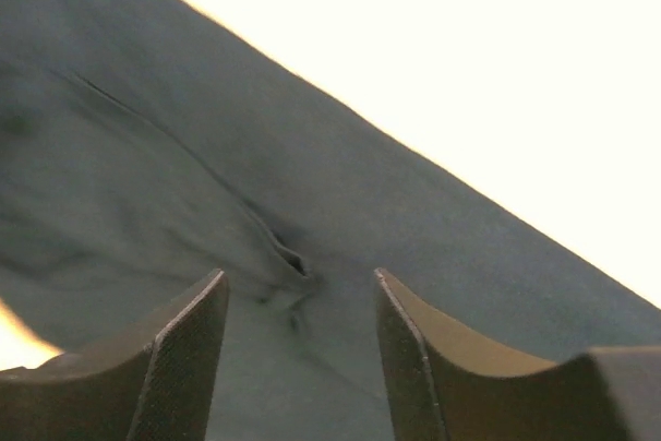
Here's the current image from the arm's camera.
- distance from fingertips to the black cloth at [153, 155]? Tell me briefly.
- Something like 15.8 centimetres.
